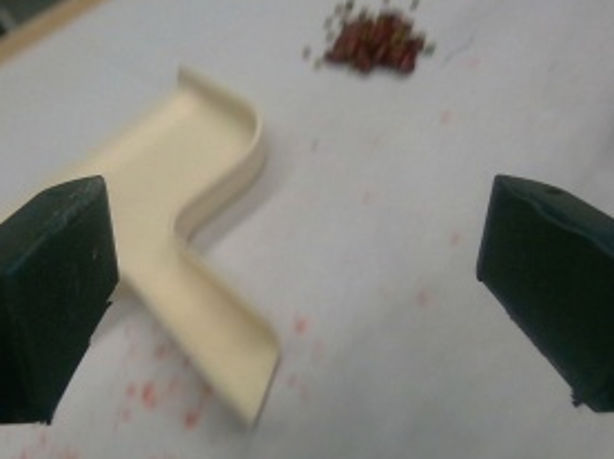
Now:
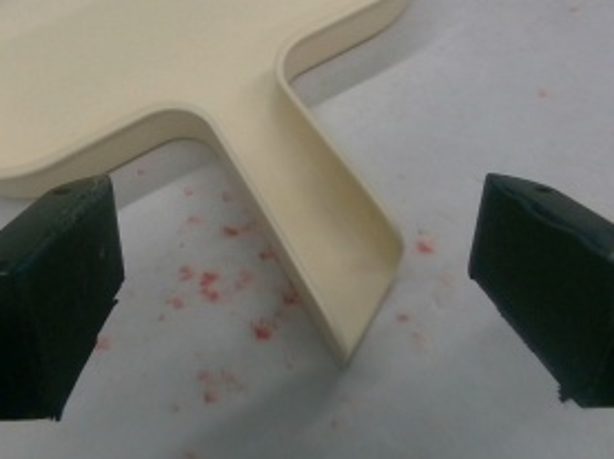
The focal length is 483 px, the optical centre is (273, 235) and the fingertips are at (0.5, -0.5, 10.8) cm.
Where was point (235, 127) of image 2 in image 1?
[157, 275]
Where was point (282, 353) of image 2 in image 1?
[207, 432]
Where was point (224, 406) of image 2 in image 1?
out of view
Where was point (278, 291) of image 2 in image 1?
[198, 388]
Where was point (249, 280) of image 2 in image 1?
[177, 384]
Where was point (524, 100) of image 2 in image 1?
[356, 208]
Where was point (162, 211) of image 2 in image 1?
[109, 349]
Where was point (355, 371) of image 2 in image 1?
[263, 429]
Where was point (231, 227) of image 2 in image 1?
[160, 349]
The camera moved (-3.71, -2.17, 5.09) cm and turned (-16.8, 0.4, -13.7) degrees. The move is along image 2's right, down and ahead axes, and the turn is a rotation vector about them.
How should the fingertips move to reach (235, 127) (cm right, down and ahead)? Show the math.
Match in image 1: (157, 275)
Lens distortion: small
Corrected for the turn = (157, 275) rotated by (16.8, -0.4, 13.7) degrees = (161, 103)
Parallax in x = 161 − 235 = -74 px
Pixels from centre = 161 − 273 = -112 px
Depth = (focal length × move right − pixels from centre × move ahead) ÷ parallax = (483 × (-3.71) − (-112) × 5.09) ÷ (-74) = (-1791.93 − (-570.08)) ÷ (-74) = -1221.85 ÷ (-74) = 16.5 cm
Right of the camera = (x − centre x) × depth ÷ focal length = (235 − 273) × 16.5 ÷ 483 = -1.3 cm
Down from the camera = (y − centre y) × depth ÷ focal length = (127 − 235) × 16.5 ÷ 483 = -3.7 cm
From the fingertips = (right, down, depth) − fingertips = (-1.3, -3.7, 16.5) − (0.5, -0.5, 10.8) = (-1.8, -3.2, 5.7) cm
Between the fingers? no
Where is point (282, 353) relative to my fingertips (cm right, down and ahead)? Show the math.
Match in image 1: (207, 432)
Lens distortion: small
Corrected for the turn = (207, 432) rotated by (16.8, -0.4, 13.7) degrees = (182, 262)
Parallax in x = 182 − 282 = -100 px
Pixels from centre = 182 − 273 = -91 px
Depth = (focal length × move right − pixels from centre × move ahead) ÷ parallax = (483 × (-3.71) − (-91) × 5.09) ÷ (-100) = (-1791.93 − (-463.19)) ÷ (-100) = -1328.74 ÷ (-100) = 13.3 cm
Right of the camera = (x − centre x) × depth ÷ focal length = (282 − 273) × 13.3 ÷ 483 = 0.2 cm
Down from the camera = (y − centre y) × depth ÷ focal length = (353 − 235) × 13.3 ÷ 483 = 3.2 cm
From the fingertips = (right, down, depth) − fingertips = (0.2, 3.2, 13.3) − (0.5, -0.5, 10.8) = (-0.3, 3.7, 2.5) cm
Between the fingers? no
